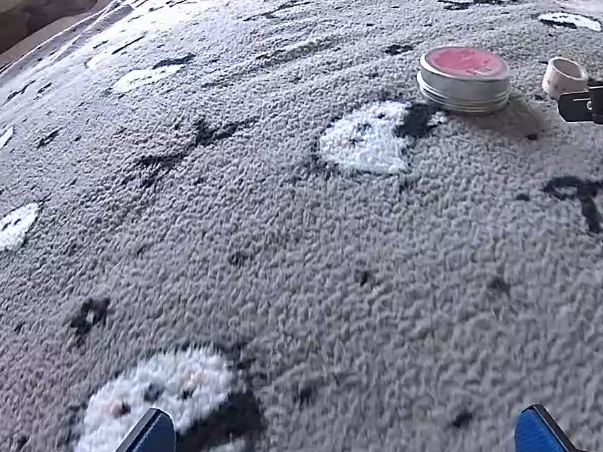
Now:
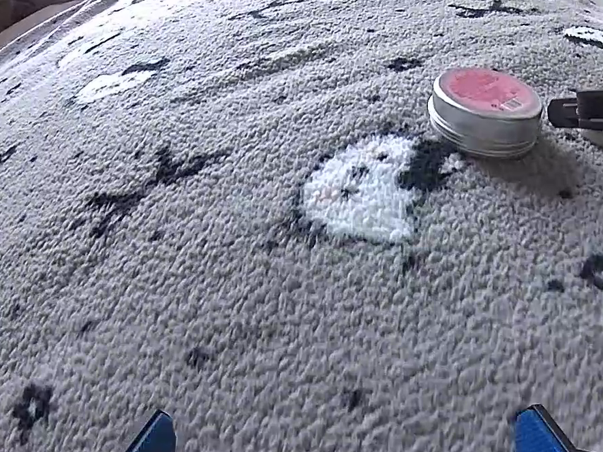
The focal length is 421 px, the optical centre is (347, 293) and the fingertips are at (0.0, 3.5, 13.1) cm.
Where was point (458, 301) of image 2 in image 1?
[443, 209]
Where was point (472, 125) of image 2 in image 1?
[453, 88]
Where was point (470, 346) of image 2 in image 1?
[454, 237]
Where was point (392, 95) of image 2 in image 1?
[388, 72]
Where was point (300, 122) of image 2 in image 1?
[314, 95]
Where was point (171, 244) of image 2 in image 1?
[213, 184]
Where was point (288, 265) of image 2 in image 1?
[310, 192]
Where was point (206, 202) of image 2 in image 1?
[241, 154]
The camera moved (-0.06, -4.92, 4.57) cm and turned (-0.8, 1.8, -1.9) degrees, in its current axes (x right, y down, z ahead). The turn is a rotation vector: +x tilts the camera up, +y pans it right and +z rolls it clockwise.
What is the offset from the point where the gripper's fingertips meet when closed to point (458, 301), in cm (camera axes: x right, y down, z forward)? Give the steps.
Match in image 1: (443, 209)
Lens distortion: small
With the camera's turn undone = (443, 209) rotated by (0.8, -1.8, 1.9) degrees = (432, 206)
Disparity in y = 206 - 301 = -95 px
Pixels from centre = 206 - 293 = -87 px
Depth = (focal length * move down - pixels from centre * move ahead) / disparity = (421 * (-4.92) - (-87) * 4.57) / (-95) = (-2071.32 - (-397.59)) / (-95) = -1673.73 / (-95) = 17.6 cm
Right of the camera = (x - centre x) * depth / focal length = (458 - 347) * 17.6 / 421 = 4.6 cm
Down from the camera = (y - centre y) * depth / focal length = (301 - 293) * 17.6 / 421 = 0.3 cm
From the fingertips = (right, down, depth) - fingertips = (4.6, 0.3, 17.6) - (0.0, 3.5, 13.1) = (4.6, -3.2, 4.5) cm
Between the fingers? no
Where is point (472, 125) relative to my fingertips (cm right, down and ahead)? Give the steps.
Match in image 1: (453, 88)
Lens distortion: too large to triangulate
Depth by eye ~ 20.7 cm
Right of the camera ~ 6.7 cm
Down from the camera ~ -9.0 cm
From the fingertips = (right, down, depth) - fingertips = (6.7, -9.0, 20.7) - (0.0, 3.5, 13.1) = (6.7, -12.5, 7.6) cm
Between the fingers? no
